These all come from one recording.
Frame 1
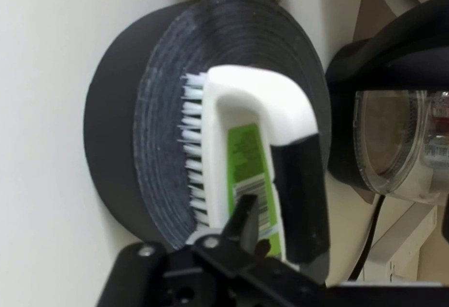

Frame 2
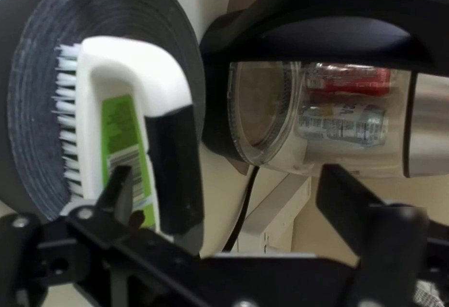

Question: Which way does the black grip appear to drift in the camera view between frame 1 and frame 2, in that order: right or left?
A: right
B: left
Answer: B

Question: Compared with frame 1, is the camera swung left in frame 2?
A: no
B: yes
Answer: A

